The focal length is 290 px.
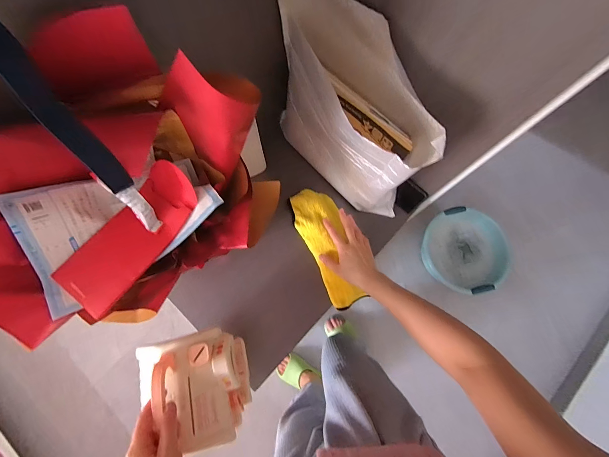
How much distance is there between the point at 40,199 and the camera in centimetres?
37.1

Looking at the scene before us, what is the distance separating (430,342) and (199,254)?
374 mm

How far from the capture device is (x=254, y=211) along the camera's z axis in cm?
45.5

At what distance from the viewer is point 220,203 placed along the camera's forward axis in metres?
0.405

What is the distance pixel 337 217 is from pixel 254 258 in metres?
0.220

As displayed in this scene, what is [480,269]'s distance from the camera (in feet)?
4.322

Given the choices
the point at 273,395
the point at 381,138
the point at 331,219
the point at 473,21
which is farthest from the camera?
the point at 273,395

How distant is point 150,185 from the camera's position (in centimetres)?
43.5

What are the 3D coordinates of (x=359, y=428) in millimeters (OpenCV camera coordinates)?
(89, 325, 474)

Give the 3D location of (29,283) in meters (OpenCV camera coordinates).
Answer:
(-0.366, 0.073, 0.388)

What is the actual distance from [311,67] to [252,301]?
0.508 metres

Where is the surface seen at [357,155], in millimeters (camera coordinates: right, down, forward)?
(93, -130, 517)

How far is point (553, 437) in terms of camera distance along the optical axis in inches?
10.24

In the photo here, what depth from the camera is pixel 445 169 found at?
1.962 ft

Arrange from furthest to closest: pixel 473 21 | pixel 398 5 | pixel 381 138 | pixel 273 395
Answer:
pixel 273 395, pixel 381 138, pixel 398 5, pixel 473 21

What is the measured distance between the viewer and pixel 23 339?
1.175 ft

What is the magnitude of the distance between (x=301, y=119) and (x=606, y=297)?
5.208 ft

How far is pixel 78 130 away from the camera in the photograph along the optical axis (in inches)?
9.85

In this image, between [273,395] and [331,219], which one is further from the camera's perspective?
[273,395]

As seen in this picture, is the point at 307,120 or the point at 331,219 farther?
the point at 331,219

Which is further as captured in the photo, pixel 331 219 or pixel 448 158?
pixel 331 219

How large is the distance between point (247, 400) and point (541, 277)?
1398 mm

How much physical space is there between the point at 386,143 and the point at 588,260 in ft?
4.633
